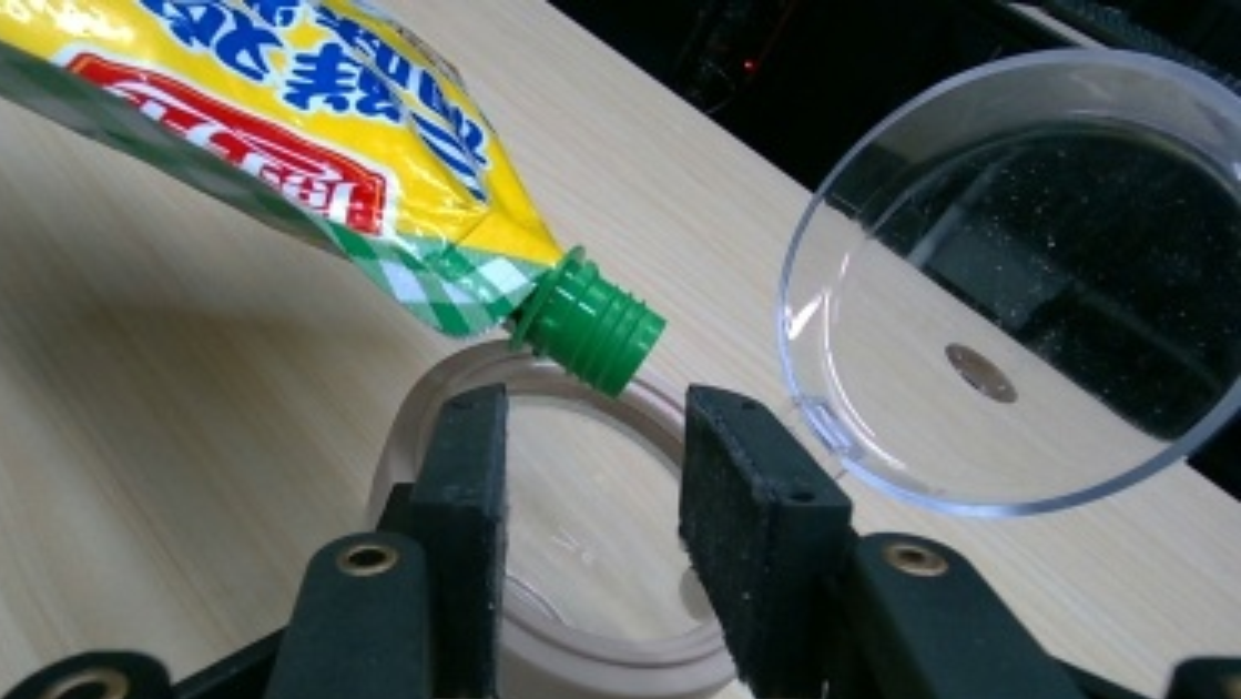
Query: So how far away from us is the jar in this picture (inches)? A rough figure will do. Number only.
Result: 4
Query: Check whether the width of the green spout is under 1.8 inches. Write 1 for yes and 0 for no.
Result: 1
